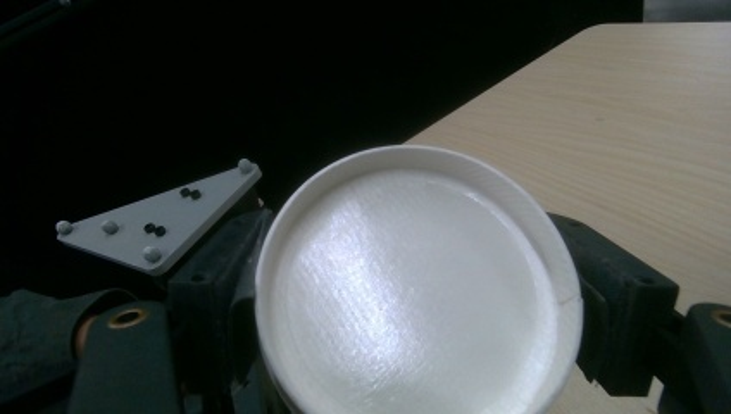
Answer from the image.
How much distance separates the camera from the point at (506, 163) in millimetres?
395 millimetres

What's the as-the-crow-flies distance from the base disc near (418, 285) to the point at (633, 294) in millimetres?
38 millimetres

How far is the base disc near (418, 285) from where the picture was taken in millimetres?
76 millimetres

Along the viewing direction, how far away is the point at (599, 137) in millimetres?
364 millimetres

In this image, which is closer: the point at (493, 121) or the point at (633, 294)?
the point at (633, 294)

